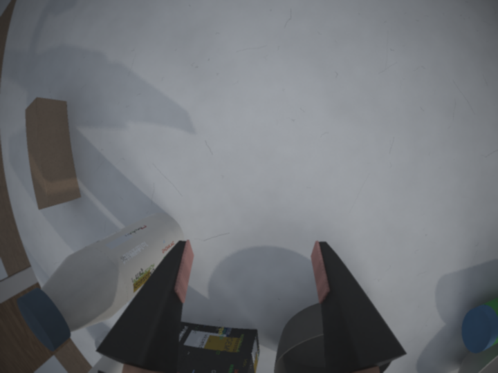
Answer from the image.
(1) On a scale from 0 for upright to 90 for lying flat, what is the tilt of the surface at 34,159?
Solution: 90 deg
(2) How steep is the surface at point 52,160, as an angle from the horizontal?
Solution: 90 deg
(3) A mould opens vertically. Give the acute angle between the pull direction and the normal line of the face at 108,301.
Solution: 74 deg
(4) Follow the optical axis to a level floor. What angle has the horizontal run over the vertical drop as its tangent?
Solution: 13 deg
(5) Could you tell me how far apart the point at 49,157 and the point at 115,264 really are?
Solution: 159mm
